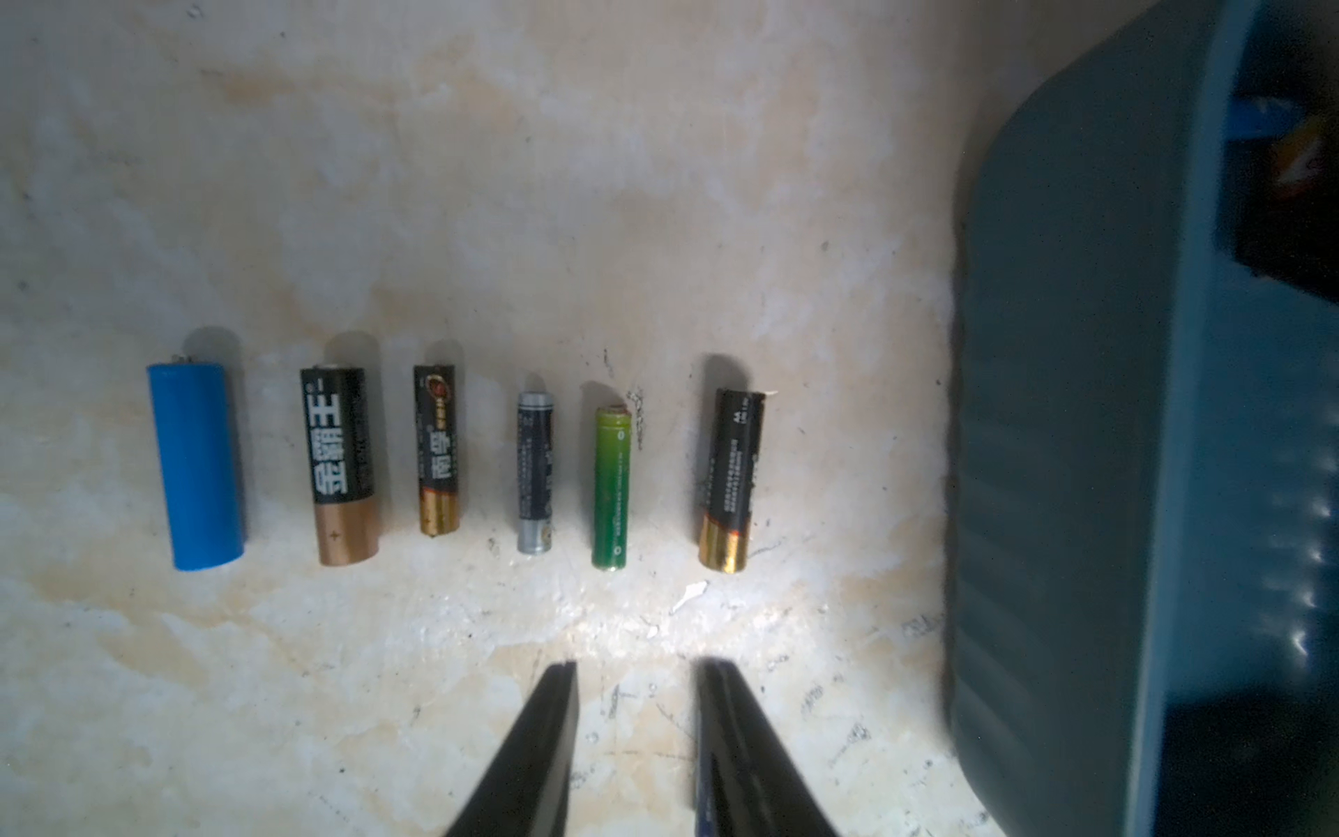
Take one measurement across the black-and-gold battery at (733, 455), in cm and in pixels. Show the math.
Physical size: about 4.8 cm
Edge pixels: (720, 571), (741, 390)
Apparent size = sqrt((741 - 720)^2 + (571 - 390)^2) = 182 px
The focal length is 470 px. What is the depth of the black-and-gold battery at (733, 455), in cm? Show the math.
Depth = focal length * physical size / apparent size = 470 * 4.8 / 182 = 12.4 cm
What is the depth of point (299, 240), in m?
0.12
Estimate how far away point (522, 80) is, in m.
0.12
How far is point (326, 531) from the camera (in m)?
0.12
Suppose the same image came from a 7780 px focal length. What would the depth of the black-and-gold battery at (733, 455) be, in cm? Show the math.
Depth = focal length * physical size / apparent size = 7780 * 4.8 / 182 = 205.2 cm
